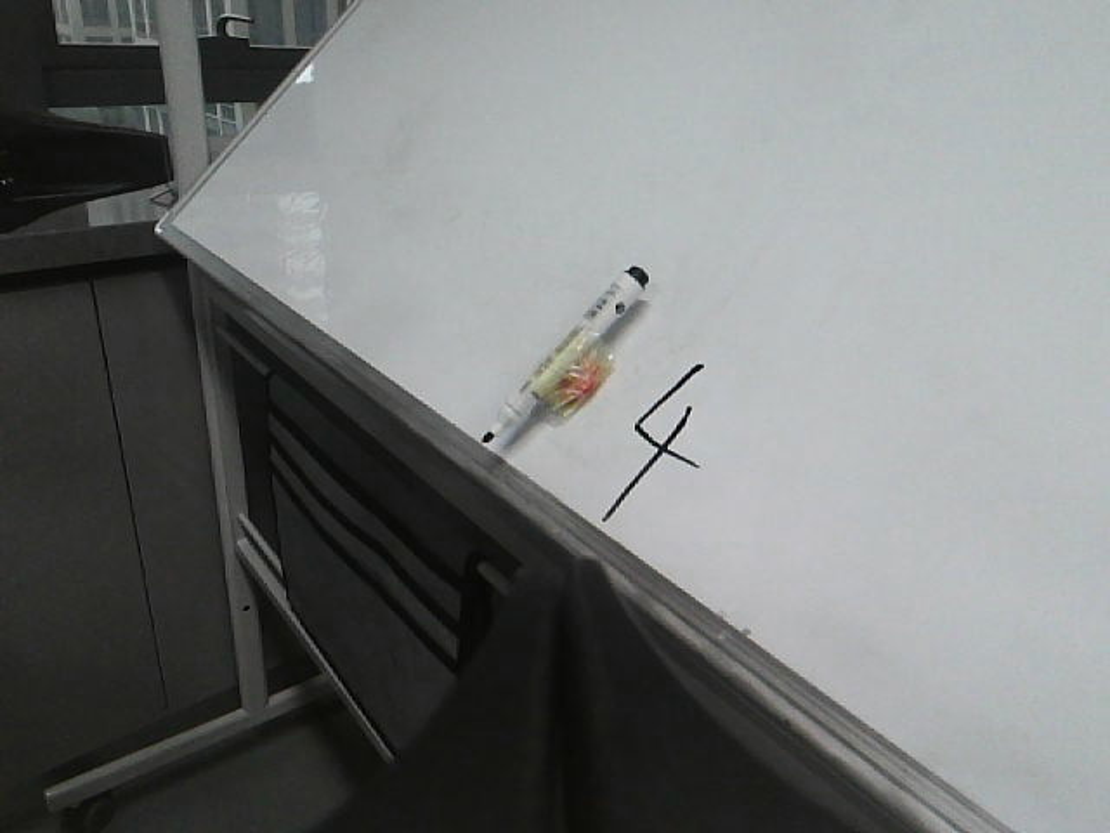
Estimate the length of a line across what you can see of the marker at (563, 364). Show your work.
True size ≈ 12.6 cm
Edges: (499, 437), (645, 272)
Size in pixels = √((645 - 499)² + (437 - 272)²) = 220 px
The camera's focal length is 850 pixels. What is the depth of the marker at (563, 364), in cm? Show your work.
Depth = focal length × true size / size in pixels = 850 × 12.6 / 220 = 48.7 cm
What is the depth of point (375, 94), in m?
0.80
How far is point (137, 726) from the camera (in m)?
1.24
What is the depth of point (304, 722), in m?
1.42
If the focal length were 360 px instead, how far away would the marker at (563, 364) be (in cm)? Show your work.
Depth = focal length × true size / size in pixels = 360 × 12.6 / 220 = 20.6 cm
